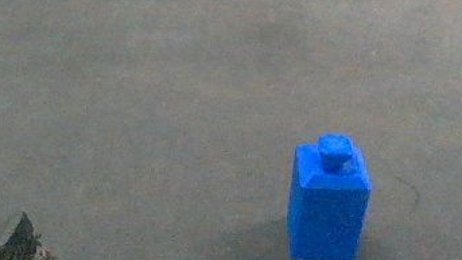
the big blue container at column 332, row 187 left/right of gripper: right
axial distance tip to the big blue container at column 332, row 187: 20 centimetres
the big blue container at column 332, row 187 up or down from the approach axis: down
